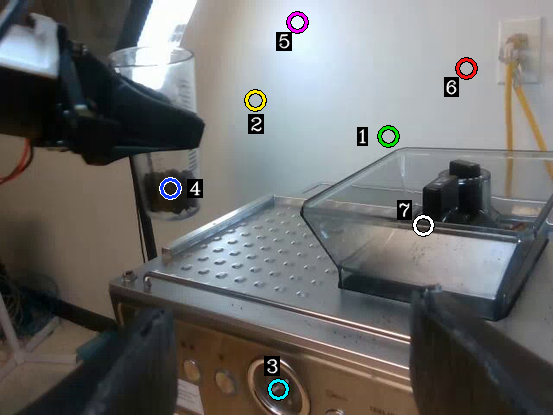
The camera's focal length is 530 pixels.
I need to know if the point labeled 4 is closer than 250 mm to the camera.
Nope.
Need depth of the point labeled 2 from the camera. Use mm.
1376
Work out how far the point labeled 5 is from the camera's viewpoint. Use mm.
1234
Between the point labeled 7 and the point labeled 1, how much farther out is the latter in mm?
907
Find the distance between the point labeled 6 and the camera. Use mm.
1064
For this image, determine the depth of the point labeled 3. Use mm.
317
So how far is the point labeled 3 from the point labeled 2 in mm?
1137
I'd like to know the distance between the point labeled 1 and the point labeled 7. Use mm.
940
